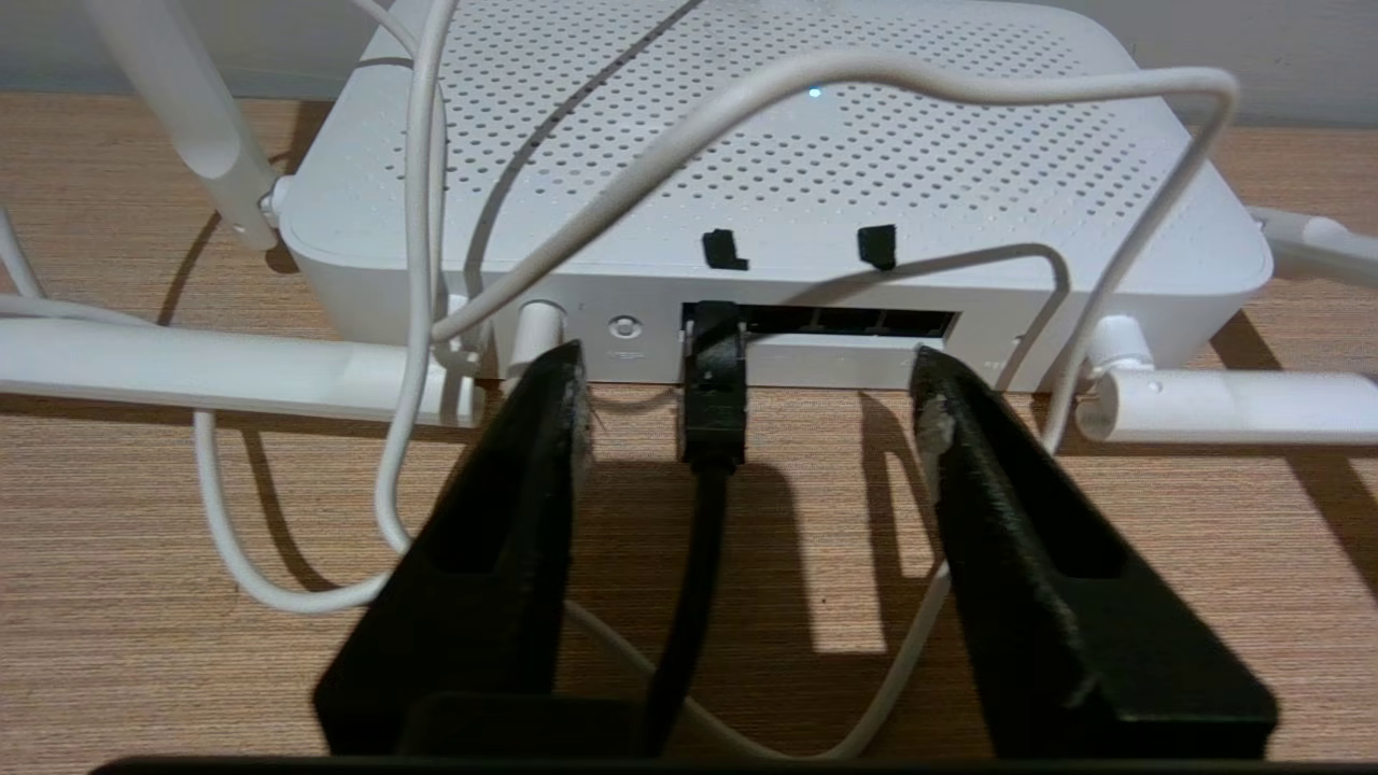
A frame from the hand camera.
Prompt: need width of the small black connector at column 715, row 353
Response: Maybe 1.2 centimeters.

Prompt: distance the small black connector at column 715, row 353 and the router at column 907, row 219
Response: It's about 5.5 centimeters.

